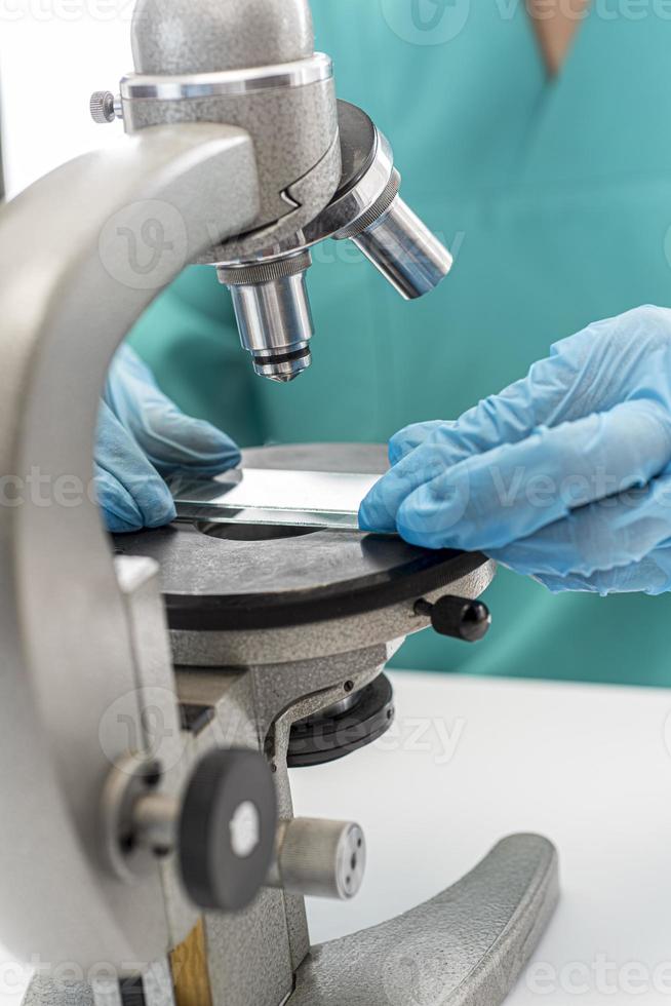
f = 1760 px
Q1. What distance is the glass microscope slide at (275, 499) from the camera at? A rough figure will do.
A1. approximately 59cm

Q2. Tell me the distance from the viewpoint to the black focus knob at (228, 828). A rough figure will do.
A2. approximately 40cm

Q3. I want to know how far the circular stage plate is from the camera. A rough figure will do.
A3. approximately 52cm

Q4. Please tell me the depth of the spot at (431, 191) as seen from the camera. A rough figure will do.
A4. approximately 76cm

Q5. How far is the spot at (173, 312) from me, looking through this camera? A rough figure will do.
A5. approximately 81cm

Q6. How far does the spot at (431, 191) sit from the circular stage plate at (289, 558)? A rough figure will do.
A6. approximately 29cm

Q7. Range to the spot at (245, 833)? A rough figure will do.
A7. approximately 41cm

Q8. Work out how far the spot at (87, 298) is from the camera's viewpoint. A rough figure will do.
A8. approximately 41cm

